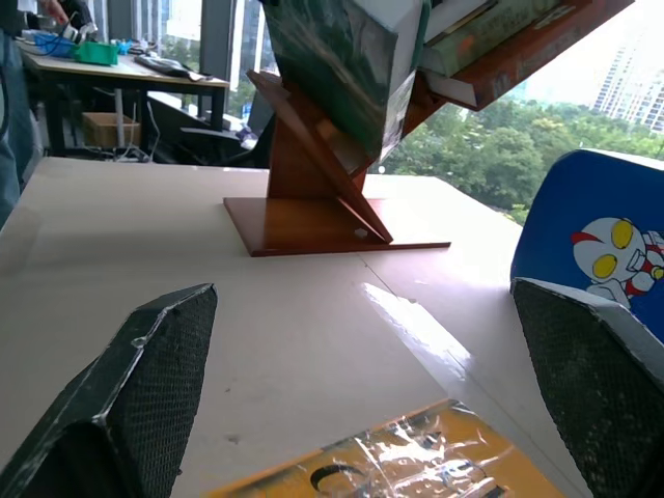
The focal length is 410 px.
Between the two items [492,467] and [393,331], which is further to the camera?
[393,331]

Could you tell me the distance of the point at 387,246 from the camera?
20.50 inches

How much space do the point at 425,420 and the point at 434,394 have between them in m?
0.043

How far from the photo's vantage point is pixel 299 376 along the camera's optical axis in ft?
0.992

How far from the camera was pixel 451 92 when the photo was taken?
0.378 meters

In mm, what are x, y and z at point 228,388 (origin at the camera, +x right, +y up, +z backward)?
(-67, -96, -279)

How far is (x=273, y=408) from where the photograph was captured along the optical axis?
0.270m

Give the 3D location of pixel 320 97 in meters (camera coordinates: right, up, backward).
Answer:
(-0.008, 0.172, -0.461)

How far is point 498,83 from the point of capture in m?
0.349

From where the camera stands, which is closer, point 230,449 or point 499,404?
point 230,449

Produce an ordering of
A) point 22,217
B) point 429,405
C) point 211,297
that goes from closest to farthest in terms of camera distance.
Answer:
point 211,297 < point 429,405 < point 22,217

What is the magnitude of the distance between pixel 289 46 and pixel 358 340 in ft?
1.015

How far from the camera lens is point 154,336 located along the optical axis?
0.070 meters

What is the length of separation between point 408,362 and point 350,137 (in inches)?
10.35

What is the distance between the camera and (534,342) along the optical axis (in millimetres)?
91

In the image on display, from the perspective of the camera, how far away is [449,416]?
274mm

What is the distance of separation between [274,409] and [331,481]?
0.219 feet

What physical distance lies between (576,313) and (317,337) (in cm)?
28.3

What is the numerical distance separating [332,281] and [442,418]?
0.632 ft

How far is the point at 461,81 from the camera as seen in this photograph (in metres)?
0.356

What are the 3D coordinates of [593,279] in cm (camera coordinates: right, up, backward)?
(24.6, -2.8, -37.2)

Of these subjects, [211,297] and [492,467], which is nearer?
[211,297]

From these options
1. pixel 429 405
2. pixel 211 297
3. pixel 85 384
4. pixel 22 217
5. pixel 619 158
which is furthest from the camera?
pixel 22 217
